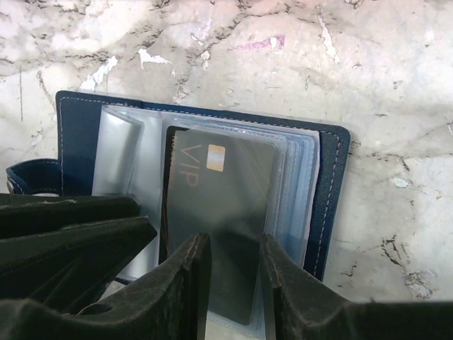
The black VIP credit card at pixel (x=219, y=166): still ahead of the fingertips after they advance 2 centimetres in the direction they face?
Yes
